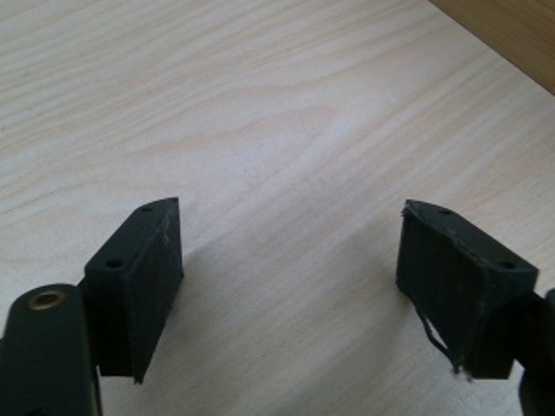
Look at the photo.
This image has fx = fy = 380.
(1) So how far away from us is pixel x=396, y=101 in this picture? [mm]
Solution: 142 millimetres
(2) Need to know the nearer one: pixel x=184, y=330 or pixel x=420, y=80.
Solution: pixel x=184, y=330
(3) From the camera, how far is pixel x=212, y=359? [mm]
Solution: 97 millimetres
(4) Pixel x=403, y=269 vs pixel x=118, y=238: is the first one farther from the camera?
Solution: yes
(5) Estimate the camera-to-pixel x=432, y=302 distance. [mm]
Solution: 82 millimetres
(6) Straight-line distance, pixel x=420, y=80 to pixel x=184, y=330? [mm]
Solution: 125 millimetres
